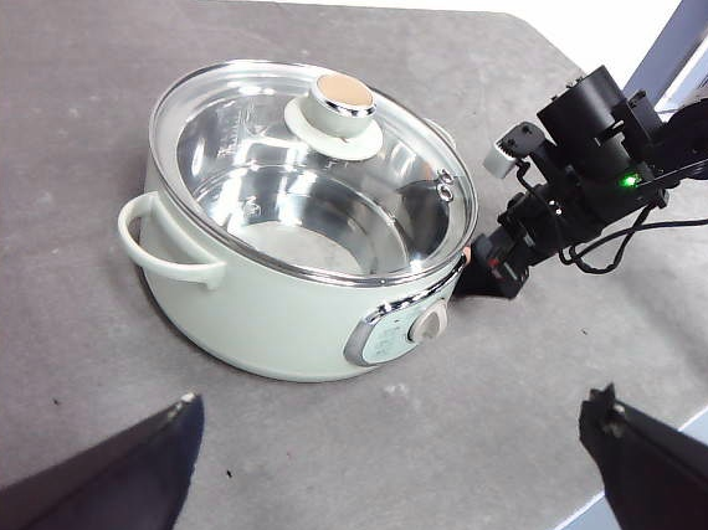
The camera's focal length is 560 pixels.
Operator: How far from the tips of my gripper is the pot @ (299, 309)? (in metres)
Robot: 0.23 m.
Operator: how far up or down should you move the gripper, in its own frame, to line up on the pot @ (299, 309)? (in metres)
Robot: Down by 0.06 m.
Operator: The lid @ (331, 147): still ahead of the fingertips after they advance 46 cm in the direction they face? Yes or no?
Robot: No.
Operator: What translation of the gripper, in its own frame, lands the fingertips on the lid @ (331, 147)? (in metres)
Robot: Left by 0.04 m / up by 0.03 m / forward by 0.27 m.
